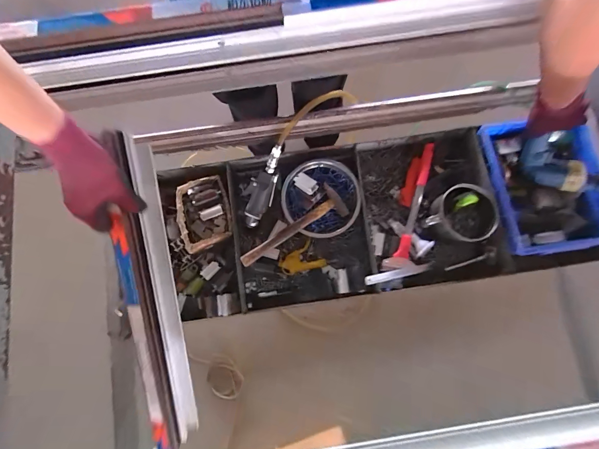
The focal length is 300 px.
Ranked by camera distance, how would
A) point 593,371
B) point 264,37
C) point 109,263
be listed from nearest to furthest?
1. point 264,37
2. point 109,263
3. point 593,371

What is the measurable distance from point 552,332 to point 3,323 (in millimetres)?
1342

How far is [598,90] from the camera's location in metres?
0.65

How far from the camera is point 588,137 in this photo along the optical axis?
693 millimetres

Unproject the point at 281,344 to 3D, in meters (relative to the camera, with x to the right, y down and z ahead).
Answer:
(-0.079, 0.537, 1.332)

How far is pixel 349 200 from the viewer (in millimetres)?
833

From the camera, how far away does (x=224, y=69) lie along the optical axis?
506 mm

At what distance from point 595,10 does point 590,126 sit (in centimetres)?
46.3

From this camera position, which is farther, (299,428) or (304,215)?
(299,428)

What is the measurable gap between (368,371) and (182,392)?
81.6 centimetres

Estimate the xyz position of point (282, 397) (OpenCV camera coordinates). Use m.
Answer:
(-0.068, 0.710, 1.218)

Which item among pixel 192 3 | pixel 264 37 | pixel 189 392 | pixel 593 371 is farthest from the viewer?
pixel 593 371

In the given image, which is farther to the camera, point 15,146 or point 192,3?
point 15,146

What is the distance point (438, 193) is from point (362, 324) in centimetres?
69.4

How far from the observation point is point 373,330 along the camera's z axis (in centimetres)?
123.3

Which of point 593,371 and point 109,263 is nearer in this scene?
point 109,263

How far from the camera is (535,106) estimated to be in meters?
0.56

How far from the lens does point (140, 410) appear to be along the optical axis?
71.5cm

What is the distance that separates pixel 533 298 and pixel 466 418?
0.44m

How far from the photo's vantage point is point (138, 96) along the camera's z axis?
50.5 cm

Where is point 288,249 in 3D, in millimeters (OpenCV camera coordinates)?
(-30, 68, 816)

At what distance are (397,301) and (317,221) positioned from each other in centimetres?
65.1

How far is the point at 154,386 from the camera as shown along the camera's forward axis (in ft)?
1.68
